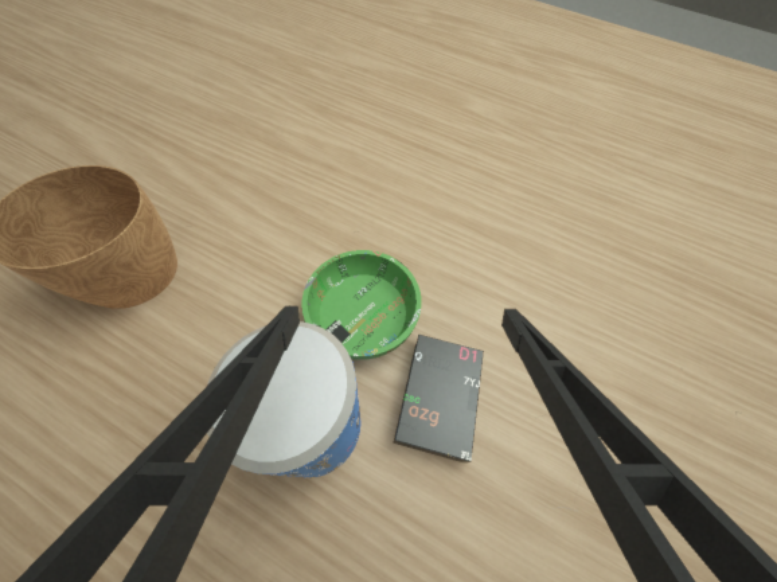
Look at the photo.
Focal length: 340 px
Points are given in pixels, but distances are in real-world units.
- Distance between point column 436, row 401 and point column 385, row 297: 10.2 centimetres
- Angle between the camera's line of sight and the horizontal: 61°
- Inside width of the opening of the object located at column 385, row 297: 9.0 centimetres
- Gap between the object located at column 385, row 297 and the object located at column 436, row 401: 0.5 centimetres
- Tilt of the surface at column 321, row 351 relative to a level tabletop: 0°
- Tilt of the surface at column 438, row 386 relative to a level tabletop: 0°
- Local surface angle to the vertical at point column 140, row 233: 2°
